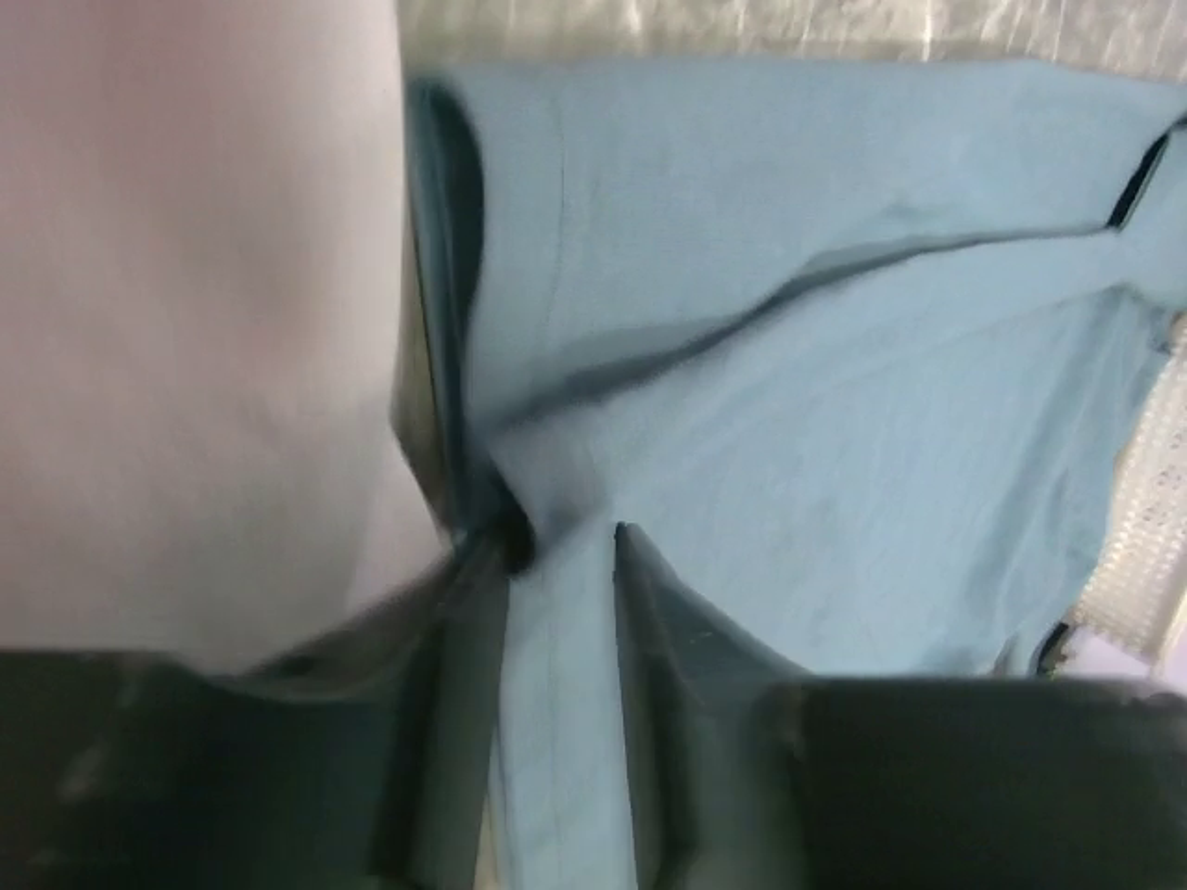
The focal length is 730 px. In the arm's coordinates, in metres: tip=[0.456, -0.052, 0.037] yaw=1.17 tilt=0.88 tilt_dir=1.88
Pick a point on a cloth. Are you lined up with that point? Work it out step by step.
Cloth: pixel (876, 473)
Where the gripper would land if lowered vertically: (514, 509)
Error right in the image: about 0.185 m
Error up in the image: about -0.043 m, after correcting for the viewing angle (in raw pixels, the point is above the landing spot)
Image right, in the arm's axes = (cos(yaw), sin(yaw)) = (cos(1.17), sin(1.17)) = (0.390, 0.921)
Image up, in the arm's axes = (-sin(yaw), cos(yaw)) = (-0.921, 0.390)
Move = error right * image right + error up * image up = 0.185 * (0.390, 0.921) + (-0.043) * (-0.921, 0.390) = (0.112, 0.154) m
Target = tip + move = (0.456, -0.052) + (0.112, 0.154) = (0.568, 0.102) m
Distance to move = sqrt(0.112^2 + 0.154^2) = 0.190 m
Lined up (within 0.02 m)? 0.190 >= 0.02, so no
